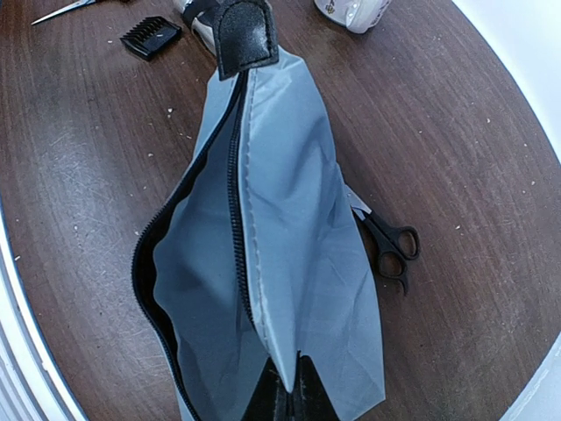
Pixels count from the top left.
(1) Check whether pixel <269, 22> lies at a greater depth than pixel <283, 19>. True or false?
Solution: false
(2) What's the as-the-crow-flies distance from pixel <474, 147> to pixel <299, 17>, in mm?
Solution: 256 millimeters
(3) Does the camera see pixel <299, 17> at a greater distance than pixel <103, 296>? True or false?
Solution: true
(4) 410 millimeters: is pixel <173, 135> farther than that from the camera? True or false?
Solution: false
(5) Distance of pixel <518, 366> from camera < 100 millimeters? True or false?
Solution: false
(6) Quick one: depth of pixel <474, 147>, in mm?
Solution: 301 millimeters
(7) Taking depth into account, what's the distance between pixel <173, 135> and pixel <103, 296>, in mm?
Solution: 142 millimeters
